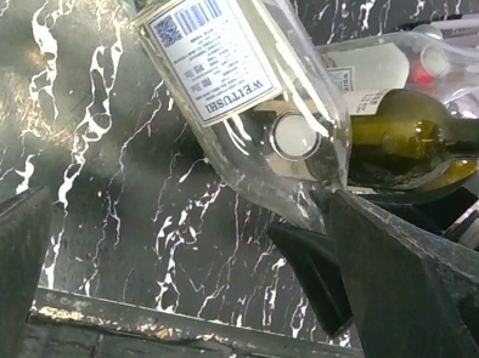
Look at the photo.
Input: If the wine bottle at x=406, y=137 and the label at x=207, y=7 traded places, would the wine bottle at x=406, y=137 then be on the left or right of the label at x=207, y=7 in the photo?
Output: left
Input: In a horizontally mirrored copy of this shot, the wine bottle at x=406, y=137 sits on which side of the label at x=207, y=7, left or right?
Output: left
